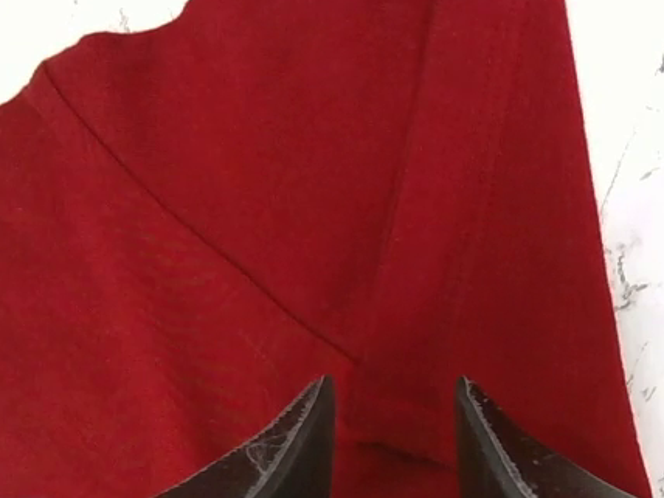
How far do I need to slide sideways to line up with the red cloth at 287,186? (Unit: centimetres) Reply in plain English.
The side-to-side move that centers the gripper on the red cloth at 287,186 is 2.9 cm left.

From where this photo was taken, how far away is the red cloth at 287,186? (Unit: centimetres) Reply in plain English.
Along the camera's viewing axis, the red cloth at 287,186 is 16.9 cm out.

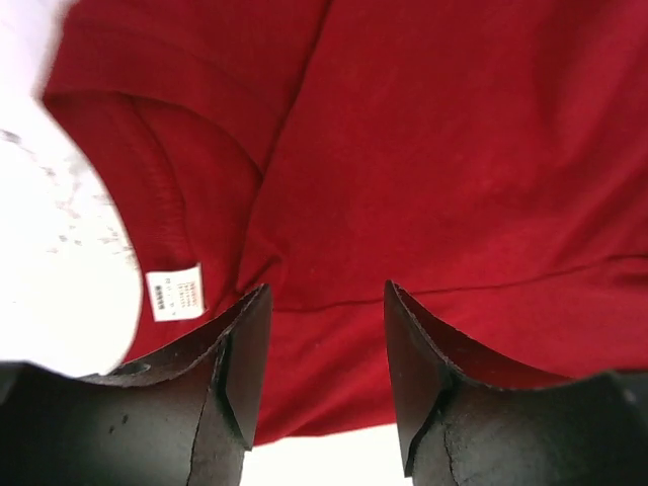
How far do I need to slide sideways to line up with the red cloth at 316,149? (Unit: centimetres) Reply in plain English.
The side-to-side move that centers the gripper on the red cloth at 316,149 is 0.3 cm left.

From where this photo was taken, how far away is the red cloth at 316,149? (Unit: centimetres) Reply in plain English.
Along the camera's viewing axis, the red cloth at 316,149 is 15.5 cm out.

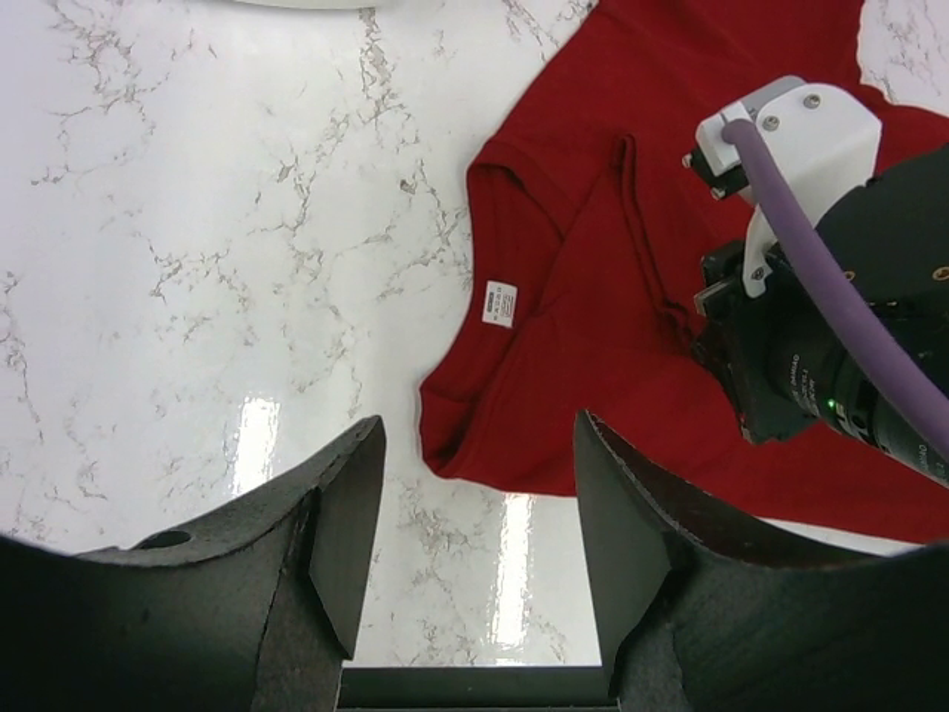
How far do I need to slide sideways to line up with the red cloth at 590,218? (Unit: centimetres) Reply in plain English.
The side-to-side move that centers the gripper on the red cloth at 590,218 is 7.3 cm right.

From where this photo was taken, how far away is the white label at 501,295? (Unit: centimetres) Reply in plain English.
Along the camera's viewing axis, the white label at 501,295 is 35.9 cm out.

